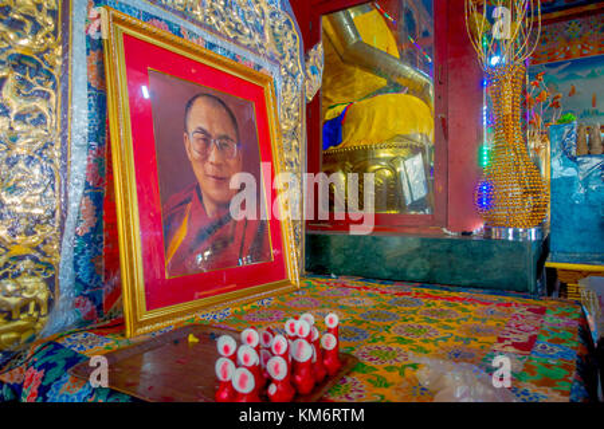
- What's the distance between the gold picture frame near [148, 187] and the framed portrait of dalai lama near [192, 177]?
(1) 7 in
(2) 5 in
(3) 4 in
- (2) 5 in
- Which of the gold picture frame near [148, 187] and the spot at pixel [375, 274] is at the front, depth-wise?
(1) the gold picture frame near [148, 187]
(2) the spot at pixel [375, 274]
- (1) the gold picture frame near [148, 187]
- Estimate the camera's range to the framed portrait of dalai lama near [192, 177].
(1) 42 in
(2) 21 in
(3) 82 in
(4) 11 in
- (1) 42 in
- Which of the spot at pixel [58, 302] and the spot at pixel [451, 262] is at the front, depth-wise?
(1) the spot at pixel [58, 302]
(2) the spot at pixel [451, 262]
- (1) the spot at pixel [58, 302]
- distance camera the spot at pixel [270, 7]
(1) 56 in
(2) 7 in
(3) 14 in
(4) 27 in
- (1) 56 in
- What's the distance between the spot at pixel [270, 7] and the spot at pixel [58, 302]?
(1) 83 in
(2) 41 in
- (2) 41 in
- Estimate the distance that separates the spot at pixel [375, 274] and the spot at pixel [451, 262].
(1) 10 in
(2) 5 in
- (1) 10 in
